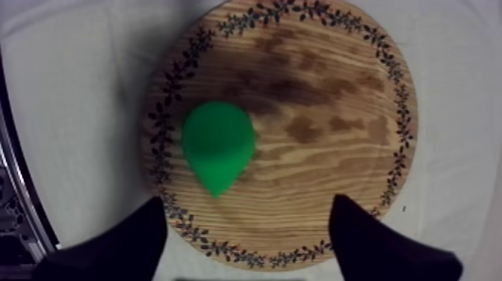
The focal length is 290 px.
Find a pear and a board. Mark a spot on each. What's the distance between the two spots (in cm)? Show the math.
Pear: pixel (219, 146), depth ≈ 22.0 cm
Board: pixel (321, 127), depth ≈ 29.2 cm
Difference across the image ≈ 9.6 cm
Depth difference = 29.2 - 22.0 = 7.2 cm
Distance = sqrt(difference across the image^2 + depth difference^2) = sqrt(9.6^2 + 7.2^2) = 12.0 cm
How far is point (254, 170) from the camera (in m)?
0.288
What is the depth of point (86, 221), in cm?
26.1
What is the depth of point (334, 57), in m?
0.274
